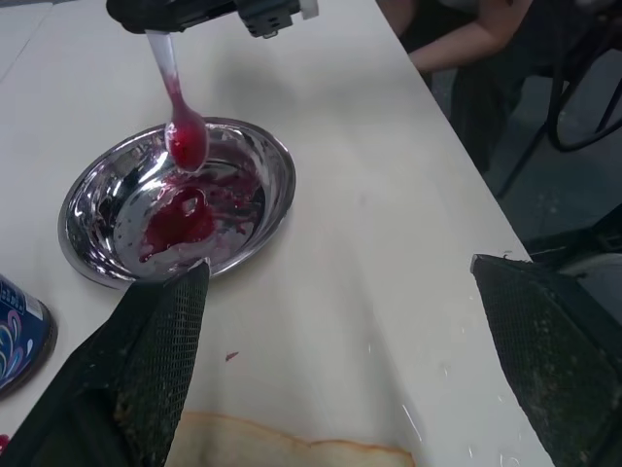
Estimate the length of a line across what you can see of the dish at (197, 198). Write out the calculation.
True size: about 13.7 cm
Edges: (60, 214), (294, 187)
Apparent size = sqrt((294 - 60)^2 + (214 - 187)^2) = 236 px
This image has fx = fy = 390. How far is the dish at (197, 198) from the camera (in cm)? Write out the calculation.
Distance from the camera = focal length * true size / apparent size = 390 * 13.7 / 236 = 22.6 cm
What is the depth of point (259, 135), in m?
0.25
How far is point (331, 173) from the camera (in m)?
0.26
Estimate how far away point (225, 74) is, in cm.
34.6
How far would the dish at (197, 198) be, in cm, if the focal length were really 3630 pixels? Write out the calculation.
Distance from the camera = focal length * true size / apparent size = 3630 * 13.7 / 236 = 210.7 cm
